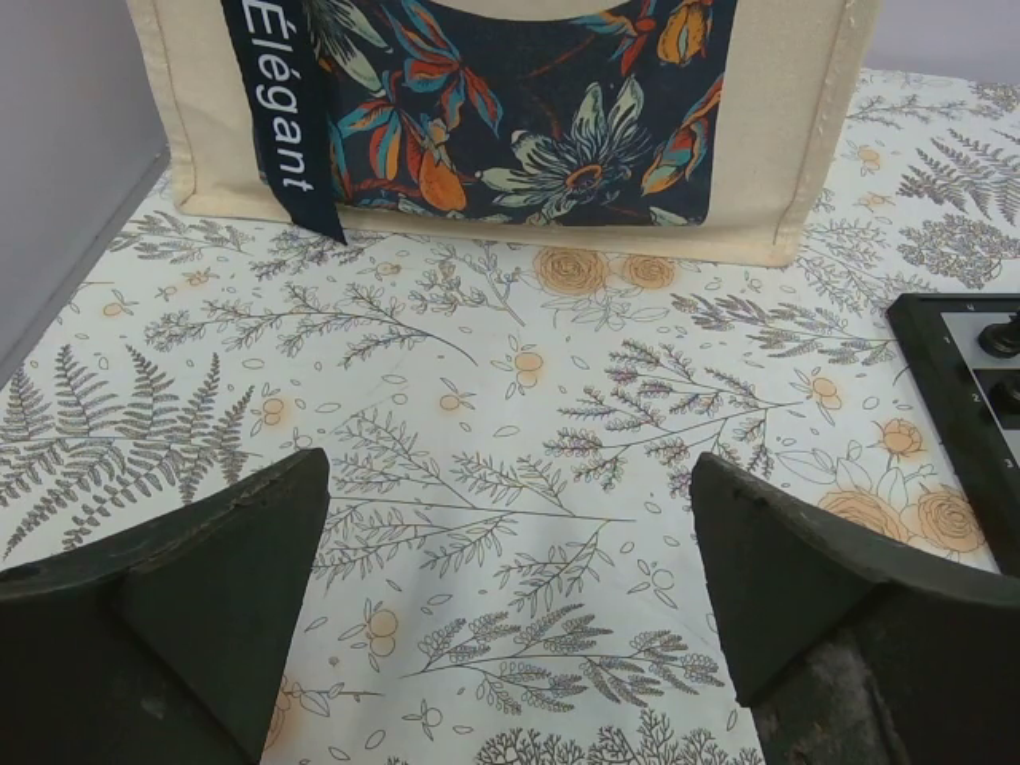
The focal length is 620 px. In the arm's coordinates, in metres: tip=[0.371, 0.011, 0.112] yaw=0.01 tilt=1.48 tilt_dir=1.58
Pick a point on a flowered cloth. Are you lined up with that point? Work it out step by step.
Flowered cloth: pixel (515, 405)
Going straight down, the gripper lands at: (500, 597)
Offset right in the image: about 0.006 m
Offset up in the image: about 0.085 m
Image right, in the arm's axes = (cos(yaw), sin(yaw)) = (cos(0.01), sin(0.01)) = (1.000, 0.010)
Image up, in the arm's axes = (-sin(yaw), cos(yaw)) = (-0.010, 1.000)
Move = offset right * image right + offset up * image up = 0.006 * (1.000, 0.010) + 0.085 * (-0.010, 1.000) = (0.005, 0.085) m
New position = tip + move = (0.371, 0.011) + (0.005, 0.085) = (0.376, 0.096) m
Length of the move = sqrt(0.005^2 + 0.085^2) = 0.085 m
Lined up (within 0.02 m)? 0.085 >= 0.02, so no
